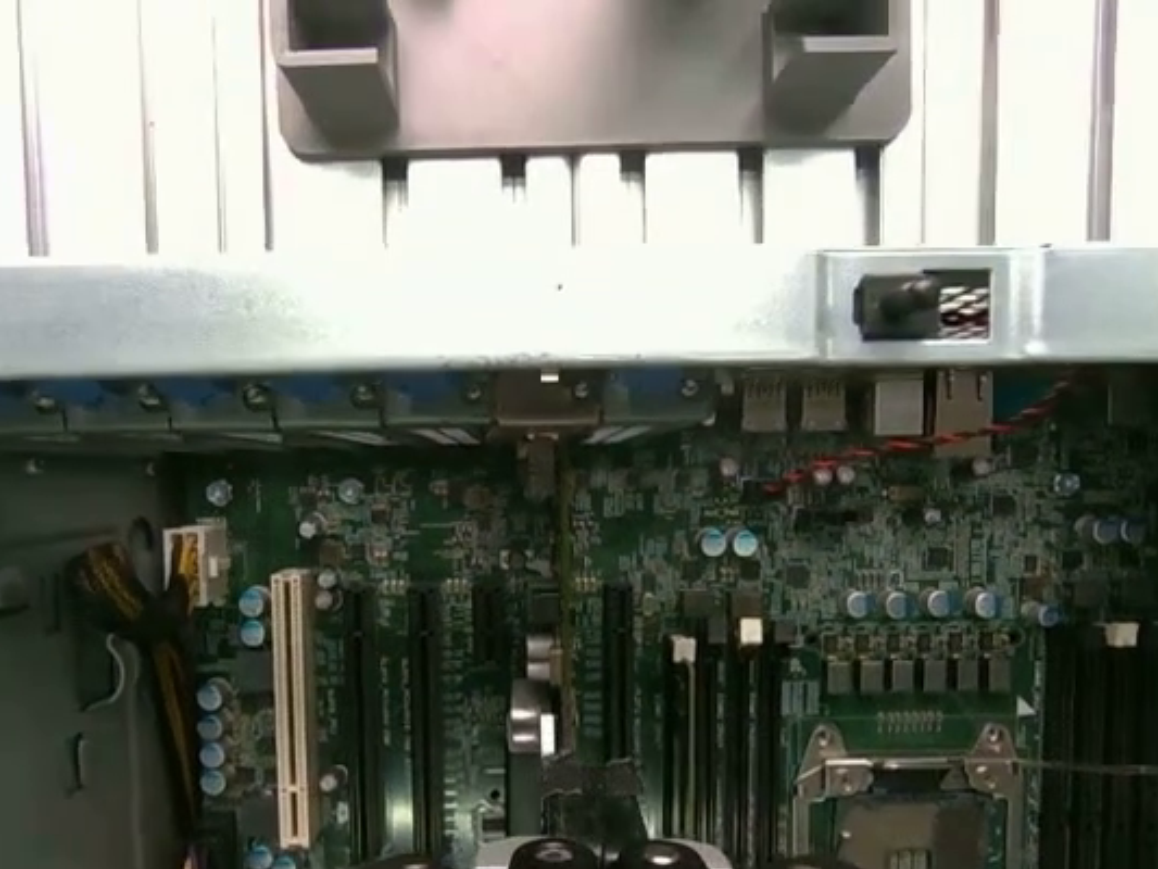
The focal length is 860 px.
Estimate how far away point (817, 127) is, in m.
0.284
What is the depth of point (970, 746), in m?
0.278
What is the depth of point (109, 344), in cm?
12.0
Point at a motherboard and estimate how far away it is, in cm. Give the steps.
Pixel: (765, 624)
Opposite edges: (198, 649), (1048, 649)
Apparent span = 1048 - 198 = 850 px
Physical span ~ 27.6 cm
Depth = focal length * physical span / apparent span = 860 * 27.6 / 850 = 27.9 cm
